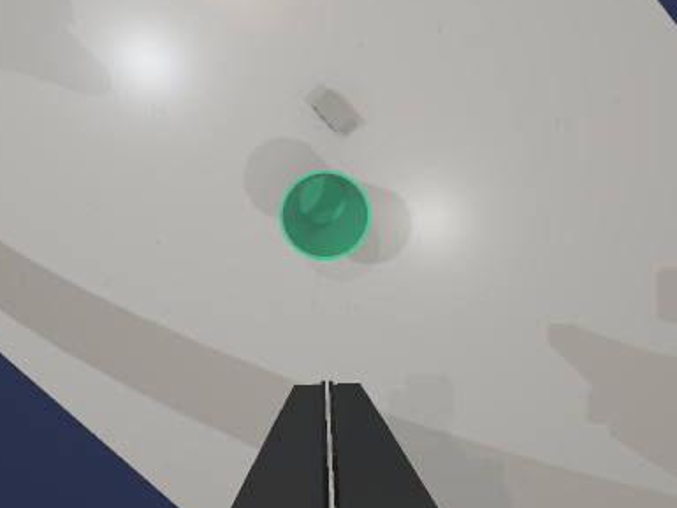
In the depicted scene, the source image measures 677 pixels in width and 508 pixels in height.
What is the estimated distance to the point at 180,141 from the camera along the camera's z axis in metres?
0.45

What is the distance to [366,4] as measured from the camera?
16.80 inches

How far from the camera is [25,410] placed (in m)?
1.34

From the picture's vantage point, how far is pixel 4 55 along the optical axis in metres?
0.41

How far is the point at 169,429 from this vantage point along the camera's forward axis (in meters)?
0.53

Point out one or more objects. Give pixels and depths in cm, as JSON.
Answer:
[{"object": "cup", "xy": [324, 215], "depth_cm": 47.5}, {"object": "block", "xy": [333, 109], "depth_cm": 42.9}]

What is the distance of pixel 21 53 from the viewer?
0.42m

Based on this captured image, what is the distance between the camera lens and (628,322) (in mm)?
533

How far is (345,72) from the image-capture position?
0.44 metres
